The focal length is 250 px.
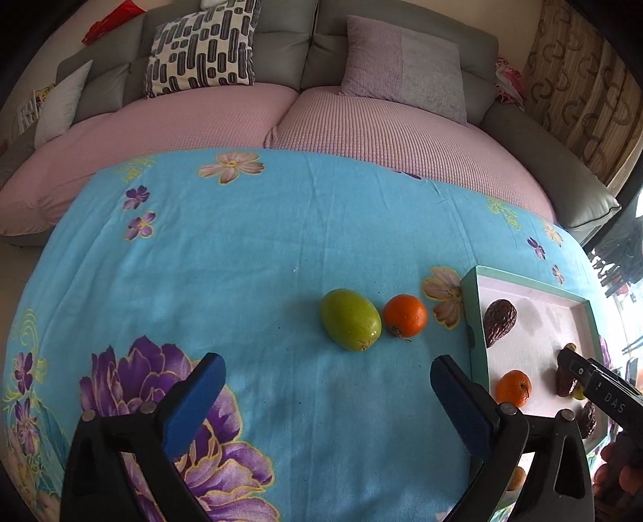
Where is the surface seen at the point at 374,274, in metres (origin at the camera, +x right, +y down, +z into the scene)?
(0.046, -0.008, 0.231)

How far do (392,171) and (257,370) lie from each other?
32.0 centimetres

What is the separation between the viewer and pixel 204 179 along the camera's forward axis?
265 millimetres

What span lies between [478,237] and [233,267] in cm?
30.4

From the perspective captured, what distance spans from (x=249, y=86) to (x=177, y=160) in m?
0.480

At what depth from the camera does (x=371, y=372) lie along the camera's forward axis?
18.0 cm

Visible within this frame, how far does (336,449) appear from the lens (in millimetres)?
145

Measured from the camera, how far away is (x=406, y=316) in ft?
0.597

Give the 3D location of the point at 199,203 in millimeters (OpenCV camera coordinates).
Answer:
(-143, -91, 244)

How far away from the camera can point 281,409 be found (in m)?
0.156

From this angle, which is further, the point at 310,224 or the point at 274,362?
the point at 310,224

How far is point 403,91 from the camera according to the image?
0.518 metres

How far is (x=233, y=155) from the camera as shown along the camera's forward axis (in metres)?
0.299

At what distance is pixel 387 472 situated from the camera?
0.137 meters

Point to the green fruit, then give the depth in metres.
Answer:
[351,319], 0.171 metres

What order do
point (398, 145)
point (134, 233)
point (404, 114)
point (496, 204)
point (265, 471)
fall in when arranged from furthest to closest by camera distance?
point (404, 114), point (398, 145), point (496, 204), point (134, 233), point (265, 471)

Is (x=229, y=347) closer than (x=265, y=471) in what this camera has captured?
No

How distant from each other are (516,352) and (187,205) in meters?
0.399

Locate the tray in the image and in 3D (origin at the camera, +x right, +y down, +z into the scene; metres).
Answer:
[474, 317], at (0.136, 0.032, 0.195)
